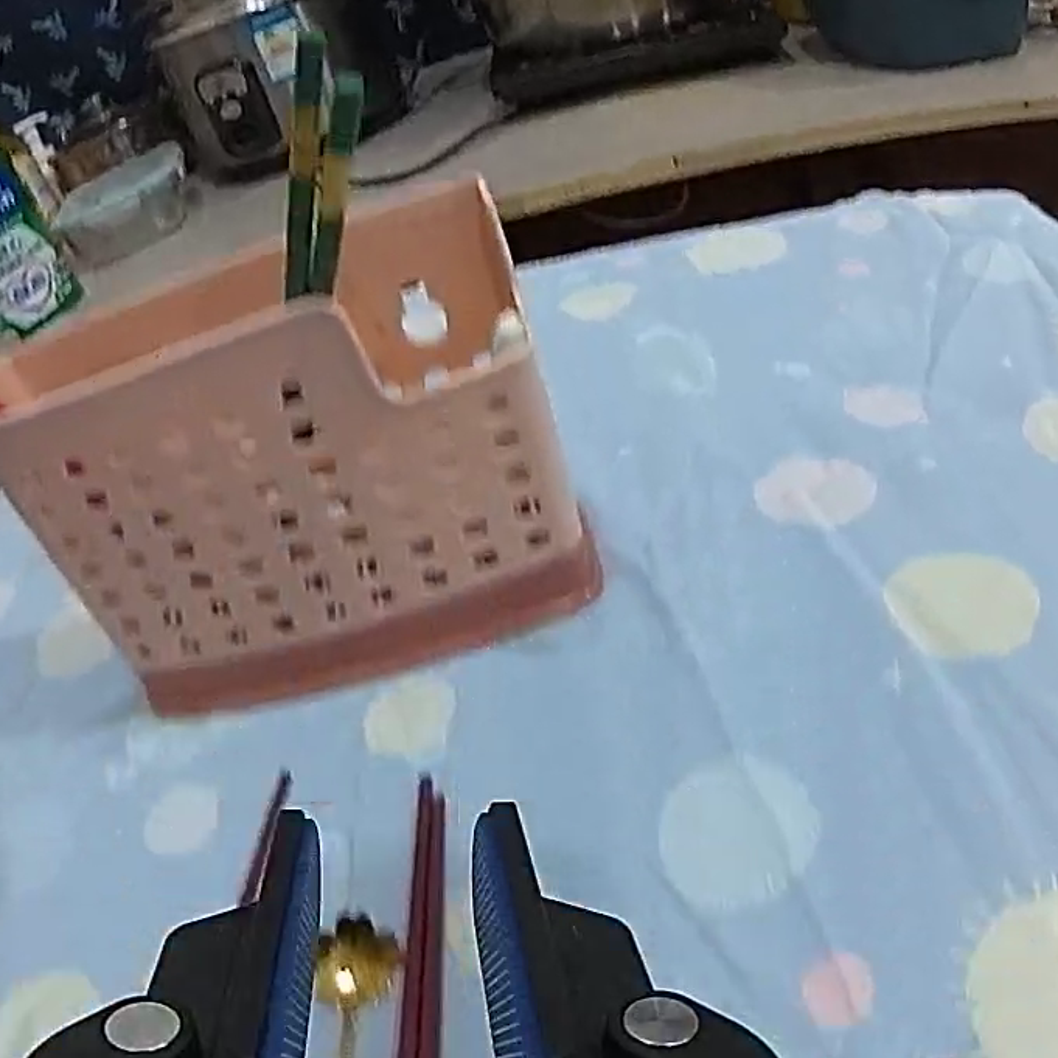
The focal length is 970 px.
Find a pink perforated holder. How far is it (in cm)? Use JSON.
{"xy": [277, 494], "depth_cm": 30.6}
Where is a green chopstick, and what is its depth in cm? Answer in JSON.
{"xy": [303, 235], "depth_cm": 24.4}
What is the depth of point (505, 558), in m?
0.33
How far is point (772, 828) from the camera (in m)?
0.25
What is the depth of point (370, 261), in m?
0.32
